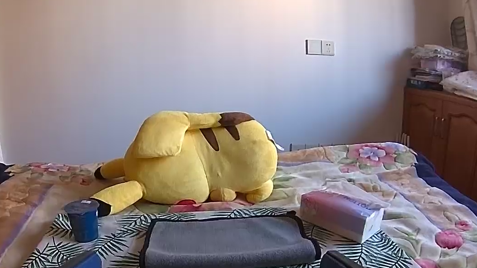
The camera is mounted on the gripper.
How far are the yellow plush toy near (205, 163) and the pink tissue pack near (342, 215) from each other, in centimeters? 36.0 centimeters
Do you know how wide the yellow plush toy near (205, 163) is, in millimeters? 226 millimeters
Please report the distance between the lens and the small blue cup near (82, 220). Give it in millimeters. 594 millimeters
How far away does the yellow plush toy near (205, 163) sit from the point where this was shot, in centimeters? 83.1 centimeters
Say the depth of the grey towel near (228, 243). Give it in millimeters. 592 millimeters
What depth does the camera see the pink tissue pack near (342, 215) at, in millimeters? 611 millimeters
